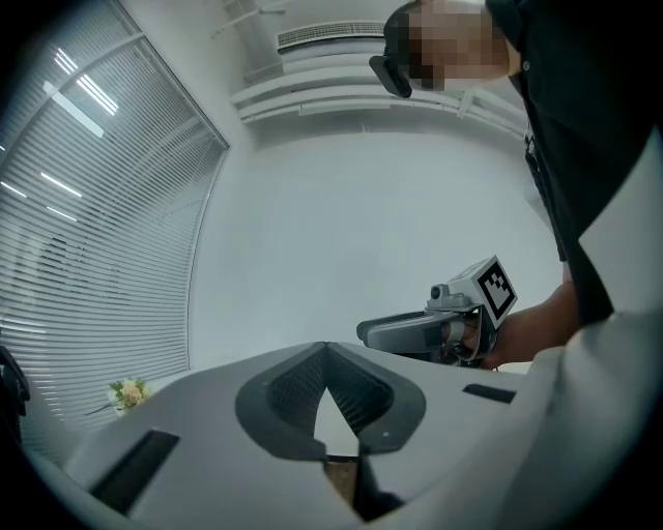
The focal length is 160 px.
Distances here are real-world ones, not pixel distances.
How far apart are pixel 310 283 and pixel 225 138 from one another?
4.589 feet

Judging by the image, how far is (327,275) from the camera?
958 mm

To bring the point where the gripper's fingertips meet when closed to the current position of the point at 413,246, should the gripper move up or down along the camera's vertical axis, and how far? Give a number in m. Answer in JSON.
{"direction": "up", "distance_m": 0.171}

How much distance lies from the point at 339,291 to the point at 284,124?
1.85m

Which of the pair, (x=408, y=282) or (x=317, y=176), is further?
(x=317, y=176)

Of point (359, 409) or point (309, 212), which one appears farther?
point (309, 212)

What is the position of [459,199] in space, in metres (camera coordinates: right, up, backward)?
(0.977, 0.502, -0.940)

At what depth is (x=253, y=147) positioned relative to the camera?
1.32m

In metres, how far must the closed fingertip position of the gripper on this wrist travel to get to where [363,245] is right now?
0.90

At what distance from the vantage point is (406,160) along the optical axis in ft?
3.48

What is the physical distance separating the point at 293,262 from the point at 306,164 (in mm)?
843

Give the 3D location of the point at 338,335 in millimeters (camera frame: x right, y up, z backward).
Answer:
(43, -423, -883)

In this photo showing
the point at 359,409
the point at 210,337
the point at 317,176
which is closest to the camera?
the point at 359,409

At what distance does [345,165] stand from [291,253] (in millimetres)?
813

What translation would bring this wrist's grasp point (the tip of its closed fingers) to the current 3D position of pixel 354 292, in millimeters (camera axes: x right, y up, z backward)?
(135, -111, -811)

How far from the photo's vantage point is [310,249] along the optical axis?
100.4 centimetres

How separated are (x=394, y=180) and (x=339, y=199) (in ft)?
1.46

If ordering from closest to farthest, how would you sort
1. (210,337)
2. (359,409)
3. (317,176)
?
(359,409)
(210,337)
(317,176)

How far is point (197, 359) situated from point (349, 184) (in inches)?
62.71

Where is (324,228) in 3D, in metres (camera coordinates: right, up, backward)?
(-0.041, 0.246, -1.023)

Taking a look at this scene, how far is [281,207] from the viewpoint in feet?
3.62

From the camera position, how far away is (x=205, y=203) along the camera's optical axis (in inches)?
34.83

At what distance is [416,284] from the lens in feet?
2.91

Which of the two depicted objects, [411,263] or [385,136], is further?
[385,136]

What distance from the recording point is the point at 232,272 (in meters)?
1.04

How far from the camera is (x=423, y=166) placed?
3.391 ft

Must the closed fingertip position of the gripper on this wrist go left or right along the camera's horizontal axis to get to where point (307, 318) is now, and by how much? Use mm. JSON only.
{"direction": "left", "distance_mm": 154}
